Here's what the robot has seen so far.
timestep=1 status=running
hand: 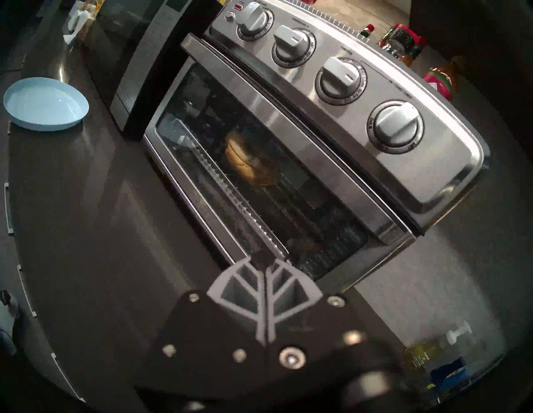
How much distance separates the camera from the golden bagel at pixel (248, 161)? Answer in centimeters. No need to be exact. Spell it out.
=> twenty-six centimetres
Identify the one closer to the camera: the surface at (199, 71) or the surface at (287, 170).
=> the surface at (287, 170)
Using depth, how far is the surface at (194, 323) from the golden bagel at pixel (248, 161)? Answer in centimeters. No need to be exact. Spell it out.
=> twenty-two centimetres
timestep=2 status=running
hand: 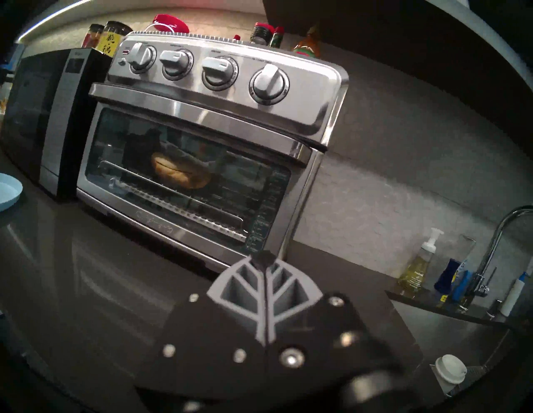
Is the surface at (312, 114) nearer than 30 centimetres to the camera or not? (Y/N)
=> Y
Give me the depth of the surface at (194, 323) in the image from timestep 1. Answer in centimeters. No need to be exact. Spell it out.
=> six centimetres
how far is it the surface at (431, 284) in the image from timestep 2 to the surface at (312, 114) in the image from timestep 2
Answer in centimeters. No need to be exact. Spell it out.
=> seventy-three centimetres
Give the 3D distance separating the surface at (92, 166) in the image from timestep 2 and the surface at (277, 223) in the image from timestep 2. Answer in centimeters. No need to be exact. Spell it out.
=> thirty-four centimetres
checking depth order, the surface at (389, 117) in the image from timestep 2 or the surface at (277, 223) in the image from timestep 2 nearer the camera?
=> the surface at (277, 223) in the image from timestep 2
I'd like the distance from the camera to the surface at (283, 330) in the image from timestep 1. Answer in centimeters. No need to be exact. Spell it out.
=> six centimetres
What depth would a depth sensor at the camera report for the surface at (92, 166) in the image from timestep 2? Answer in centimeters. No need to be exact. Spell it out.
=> thirty-two centimetres
